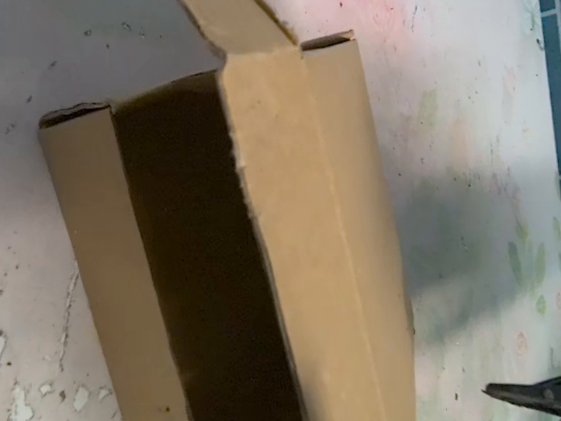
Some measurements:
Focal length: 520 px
Is the point at (115,88) less than 47 cm out from the lens? (Y/N)
Y.
Which is nearest the camera out of the point at (420,273) and the point at (57,240)?
point at (57,240)
Under 10 cm from the camera, the point at (60,264)? (Y/N)
N.
So how far away from us is the point at (518,12) in this picture, in centimeters? Digits only.
67.4
camera to the point at (256,213) longer than camera to the point at (23,116)? (Y/N)
N.
How far does the point at (57,240) sit from the point at (420,273), in centimeters? Digits only.
31.0
